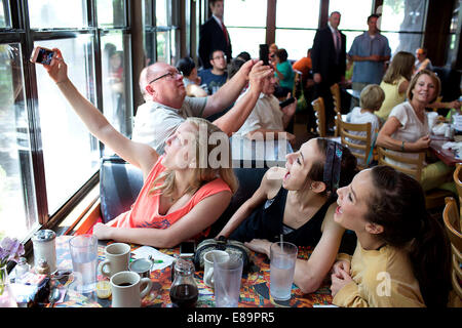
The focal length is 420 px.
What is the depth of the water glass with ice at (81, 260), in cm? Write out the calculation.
Endpoints: (83, 234), (83, 293)
Physical size ≈ 17.5 cm
Size in pixels = 293 - 234 = 59 px
Distance = focal length × physical size / size in pixels = 420 × 17.5 / 59 = 124.6 cm
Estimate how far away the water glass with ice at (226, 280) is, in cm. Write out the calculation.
Endpoints: (229, 253), (225, 307)
Physical size ≈ 15.0 cm
Size in pixels = √((229 - 225)² + (307 - 253)²) = 54 px
Distance = focal length × physical size / size in pixels = 420 × 15.0 / 54 = 116.7 cm
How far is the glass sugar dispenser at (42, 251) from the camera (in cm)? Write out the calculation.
Endpoints: (50, 229), (51, 273)
Physical size ≈ 13.9 cm
Size in pixels = √((51 - 50)² + (273 - 229)²) = 44 px
Distance = focal length × physical size / size in pixels = 420 × 13.9 / 44 = 132.7 cm
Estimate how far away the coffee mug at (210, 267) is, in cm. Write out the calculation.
Endpoints: (223, 251), (207, 286)
Physical size ≈ 12.2 cm
Size in pixels = √((223 - 207)² + (286 - 251)²) = 38 px
Distance = focal length × physical size / size in pixels = 420 × 12.2 / 38 = 134.8 cm
